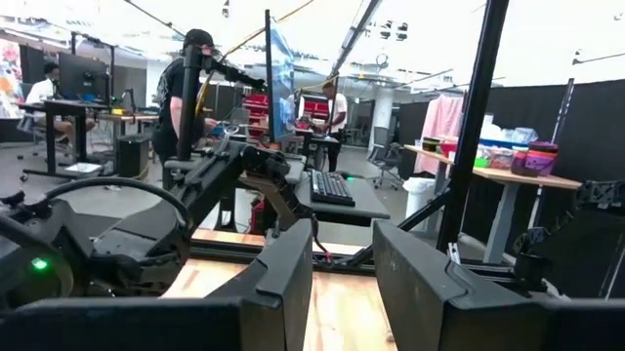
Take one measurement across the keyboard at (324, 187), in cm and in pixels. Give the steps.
Physical size ≈ 14.7 cm
Edge pixels: (311, 186), (348, 190)
Apparent size = √((348 − 311)² + (190 − 186)²) = 37 px
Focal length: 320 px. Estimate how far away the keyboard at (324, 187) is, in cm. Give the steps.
Distance = focal length × physical size ÷ apparent size = 320 × 14.7 ÷ 37 = 127.1 cm
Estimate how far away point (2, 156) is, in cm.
421.2
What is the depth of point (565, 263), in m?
2.484
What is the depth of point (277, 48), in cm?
110.7
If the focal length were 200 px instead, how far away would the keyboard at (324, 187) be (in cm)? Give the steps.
Distance = focal length × physical size ÷ apparent size = 200 × 14.7 ÷ 37 = 79.5 cm
